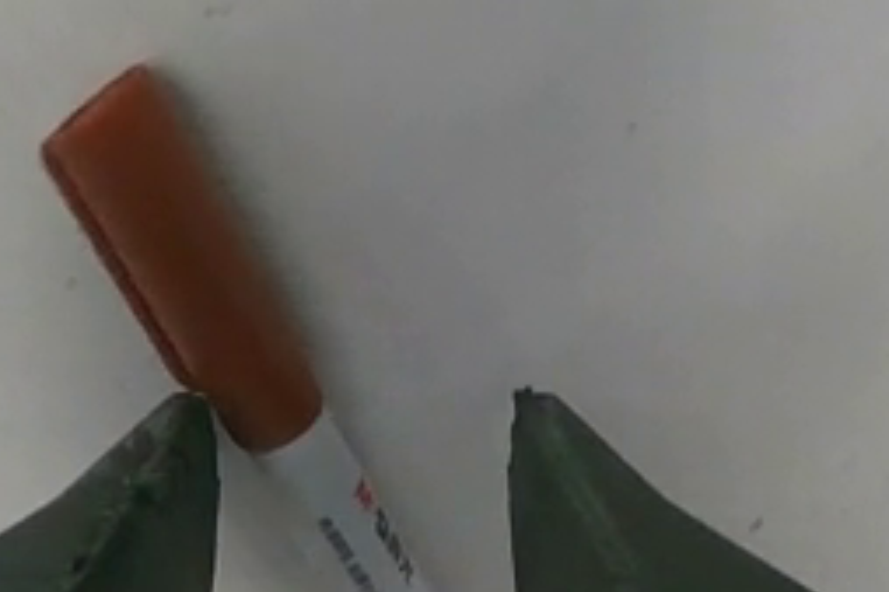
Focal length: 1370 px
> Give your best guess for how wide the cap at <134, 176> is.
13 mm.
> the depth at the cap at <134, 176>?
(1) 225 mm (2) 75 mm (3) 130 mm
3
